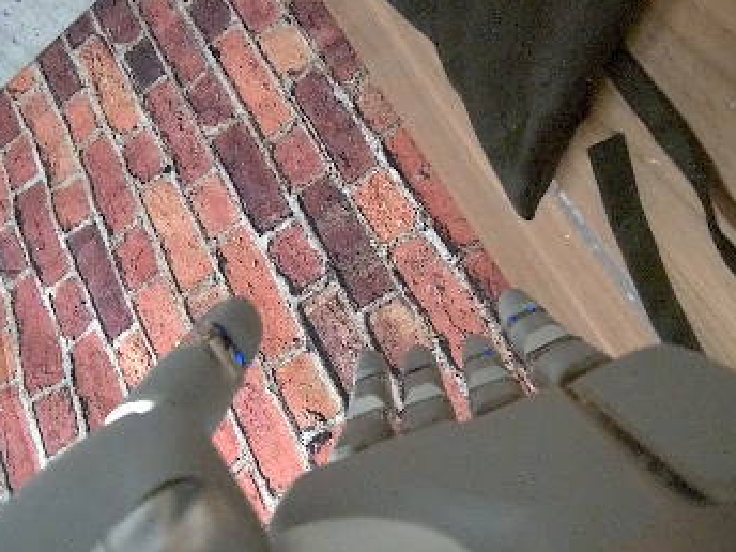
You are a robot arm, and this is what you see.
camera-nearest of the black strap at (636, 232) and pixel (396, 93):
black strap at (636, 232)
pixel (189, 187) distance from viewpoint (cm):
72.5
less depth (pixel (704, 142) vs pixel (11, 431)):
pixel (704, 142)
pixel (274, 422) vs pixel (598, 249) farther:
pixel (274, 422)
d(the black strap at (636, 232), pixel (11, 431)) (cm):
80.5
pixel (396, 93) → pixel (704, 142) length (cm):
44.9
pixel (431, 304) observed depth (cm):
60.1
